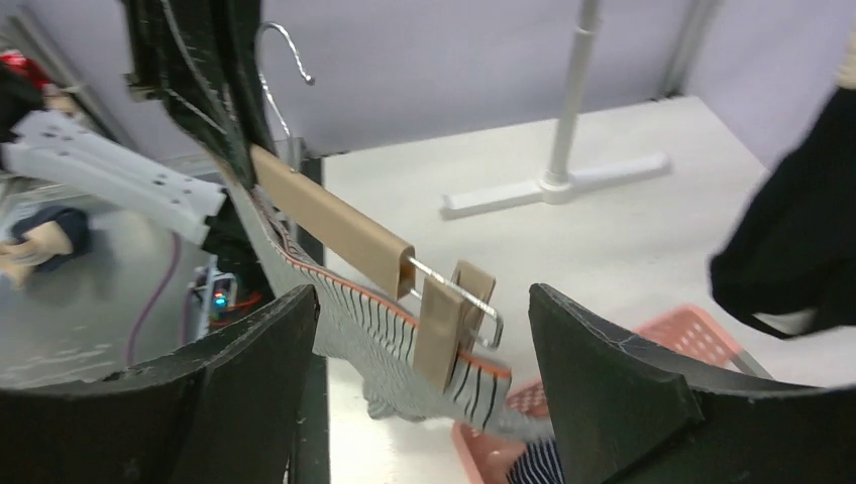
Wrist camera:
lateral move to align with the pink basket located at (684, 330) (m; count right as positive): +0.286
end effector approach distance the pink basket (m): 0.145
